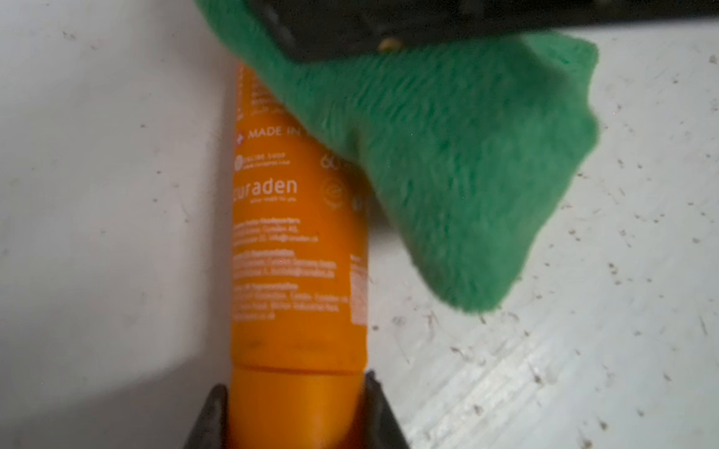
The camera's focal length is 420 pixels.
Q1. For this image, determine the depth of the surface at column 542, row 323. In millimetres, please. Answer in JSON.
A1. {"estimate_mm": 123}

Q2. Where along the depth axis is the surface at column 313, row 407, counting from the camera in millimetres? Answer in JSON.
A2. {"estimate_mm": 86}

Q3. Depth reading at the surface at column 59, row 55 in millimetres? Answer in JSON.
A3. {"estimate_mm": 98}

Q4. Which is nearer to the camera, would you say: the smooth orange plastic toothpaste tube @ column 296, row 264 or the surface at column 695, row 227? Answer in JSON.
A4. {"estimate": "smooth orange plastic toothpaste tube @ column 296, row 264"}

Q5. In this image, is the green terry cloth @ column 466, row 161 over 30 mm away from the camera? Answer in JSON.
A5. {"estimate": true}

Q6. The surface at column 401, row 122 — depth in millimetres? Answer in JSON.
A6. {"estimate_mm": 69}

